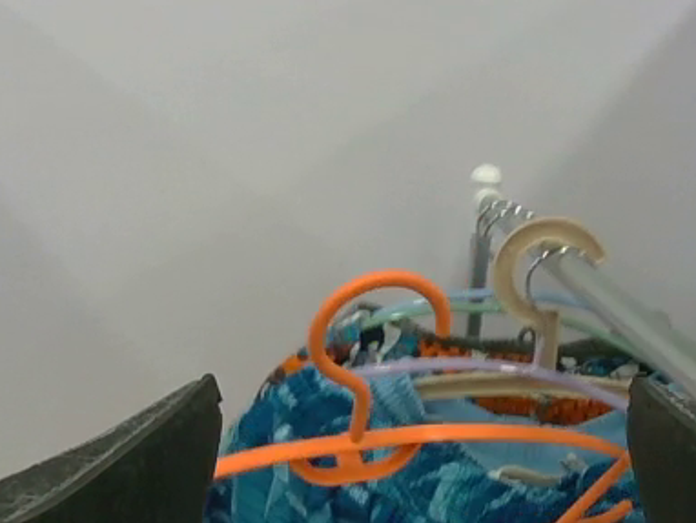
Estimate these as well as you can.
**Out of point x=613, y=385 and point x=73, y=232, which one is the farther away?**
point x=73, y=232

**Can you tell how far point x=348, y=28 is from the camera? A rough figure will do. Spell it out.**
seventy-seven centimetres

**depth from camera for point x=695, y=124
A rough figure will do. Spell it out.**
seventy-five centimetres

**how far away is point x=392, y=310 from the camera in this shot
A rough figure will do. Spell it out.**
sixty-three centimetres

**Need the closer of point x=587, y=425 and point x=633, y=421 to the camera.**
point x=633, y=421

